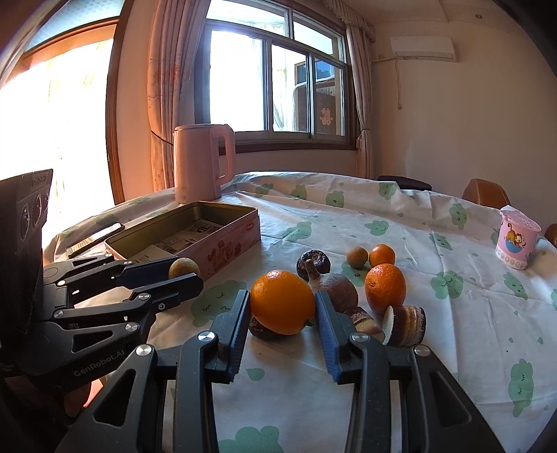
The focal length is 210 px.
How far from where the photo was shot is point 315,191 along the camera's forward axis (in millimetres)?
488

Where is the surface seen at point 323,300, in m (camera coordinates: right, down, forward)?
(0.022, 0.031, 0.105)

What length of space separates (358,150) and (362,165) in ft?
0.634

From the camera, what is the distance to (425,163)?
1895mm

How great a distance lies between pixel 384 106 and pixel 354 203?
8.003ft

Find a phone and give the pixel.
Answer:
(95, 240)

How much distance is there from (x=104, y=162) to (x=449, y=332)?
4.618 feet

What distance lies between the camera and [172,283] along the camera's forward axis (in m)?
0.127

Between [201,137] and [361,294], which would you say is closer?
[361,294]

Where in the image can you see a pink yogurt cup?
(516, 240)

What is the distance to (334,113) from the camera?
6.602 feet

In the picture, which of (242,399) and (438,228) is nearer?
(242,399)

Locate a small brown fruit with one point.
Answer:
(357, 257)

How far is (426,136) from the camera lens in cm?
176.9

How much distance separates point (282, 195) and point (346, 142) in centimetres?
204.3

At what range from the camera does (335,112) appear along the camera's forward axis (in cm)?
201.7

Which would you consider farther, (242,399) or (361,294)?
(361,294)

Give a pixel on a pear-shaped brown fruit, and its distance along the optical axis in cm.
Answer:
(336, 287), 15.5 cm

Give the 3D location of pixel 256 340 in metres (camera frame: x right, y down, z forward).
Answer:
(-0.020, 0.081, 0.158)

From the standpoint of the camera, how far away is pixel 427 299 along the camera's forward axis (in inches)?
7.19

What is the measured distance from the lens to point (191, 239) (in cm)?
33.2
